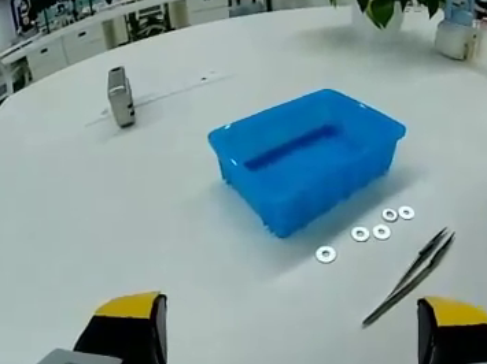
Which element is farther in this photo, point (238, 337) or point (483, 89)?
point (483, 89)

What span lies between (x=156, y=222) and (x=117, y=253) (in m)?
0.053

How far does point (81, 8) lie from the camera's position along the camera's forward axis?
3540 mm

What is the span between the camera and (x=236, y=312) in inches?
8.00

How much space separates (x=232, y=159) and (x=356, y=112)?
0.524 feet

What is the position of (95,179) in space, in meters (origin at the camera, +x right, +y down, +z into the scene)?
(-0.194, 0.001, 0.342)

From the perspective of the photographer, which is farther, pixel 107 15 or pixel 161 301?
pixel 107 15

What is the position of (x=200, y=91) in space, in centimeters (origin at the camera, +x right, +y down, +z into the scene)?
(-7.8, -15.8, 48.9)

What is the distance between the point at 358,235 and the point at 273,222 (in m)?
0.077

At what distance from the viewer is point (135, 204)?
302mm

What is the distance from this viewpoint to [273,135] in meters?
0.319

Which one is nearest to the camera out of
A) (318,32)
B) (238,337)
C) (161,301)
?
(161,301)

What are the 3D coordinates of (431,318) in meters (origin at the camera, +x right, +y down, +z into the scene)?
(0.062, 0.050, 0.077)

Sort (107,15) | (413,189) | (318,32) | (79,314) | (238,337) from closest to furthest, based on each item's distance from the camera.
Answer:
1. (238,337)
2. (79,314)
3. (413,189)
4. (318,32)
5. (107,15)

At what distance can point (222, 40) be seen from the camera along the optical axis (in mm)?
724

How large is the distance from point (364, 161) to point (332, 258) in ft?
0.302

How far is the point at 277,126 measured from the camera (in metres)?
0.316

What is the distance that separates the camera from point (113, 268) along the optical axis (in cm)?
24.4

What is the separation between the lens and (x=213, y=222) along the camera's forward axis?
0.890 feet

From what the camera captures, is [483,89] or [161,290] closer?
[161,290]

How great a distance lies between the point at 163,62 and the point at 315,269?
0.615 meters

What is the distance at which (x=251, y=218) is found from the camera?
0.269m

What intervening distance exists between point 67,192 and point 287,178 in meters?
0.283
